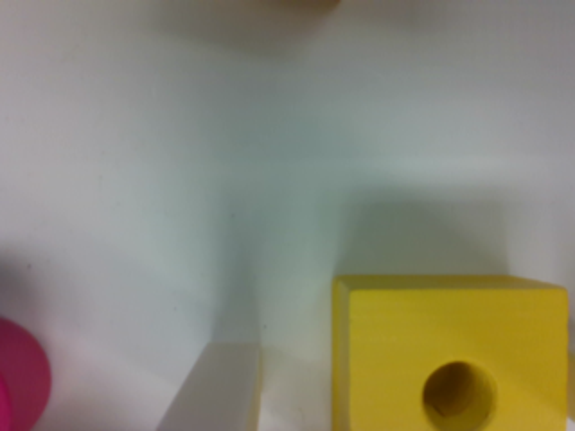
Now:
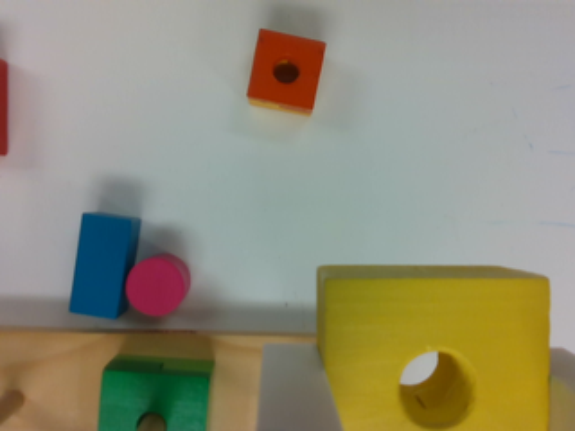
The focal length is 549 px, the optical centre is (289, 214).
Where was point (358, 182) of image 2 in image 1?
[449, 155]
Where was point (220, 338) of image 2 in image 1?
out of view
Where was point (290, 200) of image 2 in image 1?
[291, 194]
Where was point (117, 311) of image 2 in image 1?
out of view
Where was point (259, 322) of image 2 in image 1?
out of view
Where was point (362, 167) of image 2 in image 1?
[458, 121]
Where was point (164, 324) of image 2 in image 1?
out of view
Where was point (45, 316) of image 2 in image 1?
out of view
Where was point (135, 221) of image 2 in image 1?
out of view
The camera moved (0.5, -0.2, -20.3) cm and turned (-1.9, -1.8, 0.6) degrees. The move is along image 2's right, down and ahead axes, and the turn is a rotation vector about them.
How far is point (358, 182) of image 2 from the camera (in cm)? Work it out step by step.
Match in image 1: (449, 155)
Lens distortion: small
With the camera's turn undone = (449, 155) rotated by (1.9, 1.8, -0.6) degrees = (468, 134)
Disparity in x = 468 - 358 = 110 px
Pixels from centre = 468 - 289 = 179 px
Depth = (focal length * move right - pixels from centre * move ahead) / disparity = (549 * 0.5 - 179 * (-20.3)) / 110 = (274.5 - (-3633.7)) / 110 = 3908.2 / 110 = 35.5 cm
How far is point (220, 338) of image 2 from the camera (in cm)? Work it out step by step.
Match in image 1: out of view, so can't triangulate
Depth by eye ~ 34.0 cm
